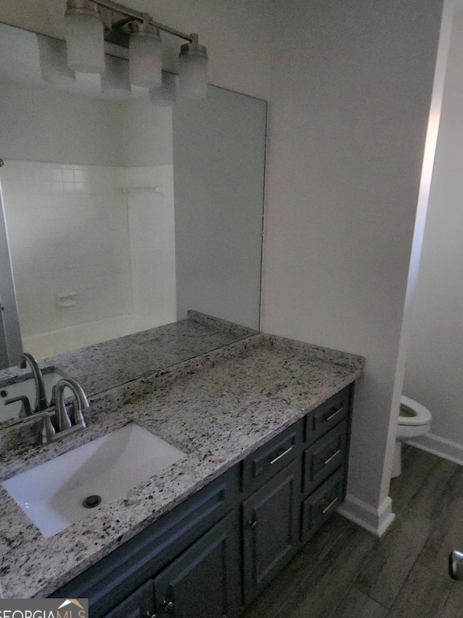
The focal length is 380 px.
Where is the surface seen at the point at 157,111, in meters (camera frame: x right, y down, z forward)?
(-0.33, -0.87, 1.68)

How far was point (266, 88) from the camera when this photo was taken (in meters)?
1.88

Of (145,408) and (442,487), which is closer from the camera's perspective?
(145,408)

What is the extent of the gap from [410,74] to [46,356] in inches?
70.2

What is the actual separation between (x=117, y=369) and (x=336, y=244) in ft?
3.74

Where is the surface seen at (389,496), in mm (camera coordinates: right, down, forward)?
(887, 1051, 2148)

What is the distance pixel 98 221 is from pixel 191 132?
0.62m

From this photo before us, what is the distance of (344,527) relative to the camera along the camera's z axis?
195cm

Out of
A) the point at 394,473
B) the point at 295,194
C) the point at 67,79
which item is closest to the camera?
the point at 67,79

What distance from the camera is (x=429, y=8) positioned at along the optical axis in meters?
1.39

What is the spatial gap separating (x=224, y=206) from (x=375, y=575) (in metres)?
1.88

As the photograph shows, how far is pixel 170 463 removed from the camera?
1.26m

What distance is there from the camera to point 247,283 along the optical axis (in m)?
2.15

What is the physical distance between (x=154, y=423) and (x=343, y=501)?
1.20 metres

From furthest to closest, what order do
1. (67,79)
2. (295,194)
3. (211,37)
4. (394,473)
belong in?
(394,473), (295,194), (211,37), (67,79)

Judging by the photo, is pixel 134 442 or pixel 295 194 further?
pixel 295 194

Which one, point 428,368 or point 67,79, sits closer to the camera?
point 67,79

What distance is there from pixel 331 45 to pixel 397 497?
2307 mm

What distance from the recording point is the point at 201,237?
2.08 m

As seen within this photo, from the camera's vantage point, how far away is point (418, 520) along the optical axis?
199 centimetres

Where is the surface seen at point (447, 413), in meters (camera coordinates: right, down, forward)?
(1.40, 0.67, 2.47)

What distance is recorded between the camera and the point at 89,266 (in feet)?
5.52

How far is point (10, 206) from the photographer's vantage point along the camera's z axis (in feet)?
4.42
